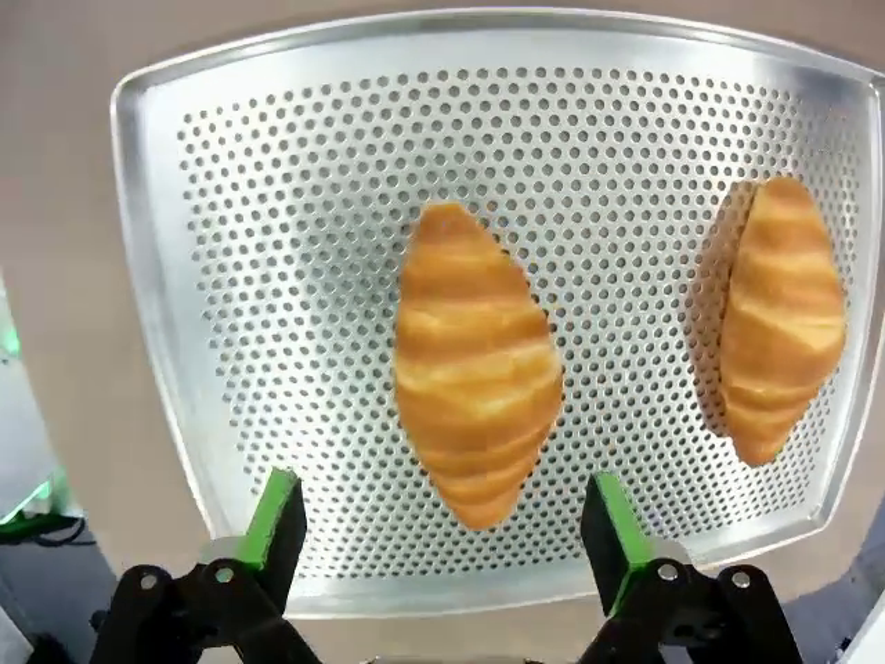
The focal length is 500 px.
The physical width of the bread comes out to 7cm.
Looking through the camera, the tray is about 20cm away.
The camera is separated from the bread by 18cm.
